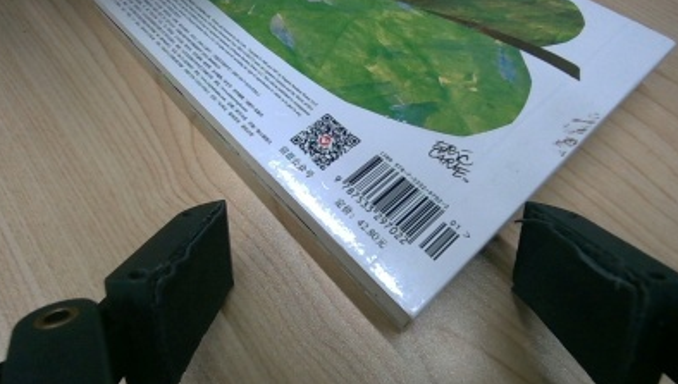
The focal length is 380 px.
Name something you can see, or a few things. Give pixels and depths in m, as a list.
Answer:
- book (391,69): 0.118 m

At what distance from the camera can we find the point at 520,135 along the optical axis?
10.5cm

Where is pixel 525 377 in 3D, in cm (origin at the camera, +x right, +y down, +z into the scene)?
(4.5, 4.5, 8.9)

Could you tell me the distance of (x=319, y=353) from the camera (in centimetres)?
9.2

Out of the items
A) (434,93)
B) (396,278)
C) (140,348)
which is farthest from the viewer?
(434,93)

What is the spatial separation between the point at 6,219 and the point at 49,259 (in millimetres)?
21

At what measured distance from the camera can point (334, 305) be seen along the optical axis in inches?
3.85

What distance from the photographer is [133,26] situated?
5.40 inches

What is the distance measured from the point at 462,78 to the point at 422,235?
54mm

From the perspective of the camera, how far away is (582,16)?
0.128 m

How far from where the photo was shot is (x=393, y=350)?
9.3 cm

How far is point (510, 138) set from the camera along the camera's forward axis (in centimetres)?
10.5

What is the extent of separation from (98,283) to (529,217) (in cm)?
11.1

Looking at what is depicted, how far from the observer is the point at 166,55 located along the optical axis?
12.9cm

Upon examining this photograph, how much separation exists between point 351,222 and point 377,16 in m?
0.078

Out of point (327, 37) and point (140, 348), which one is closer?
point (140, 348)

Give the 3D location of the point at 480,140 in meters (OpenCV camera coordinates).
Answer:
(0.040, -0.014, 0.105)

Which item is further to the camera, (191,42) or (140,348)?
(191,42)
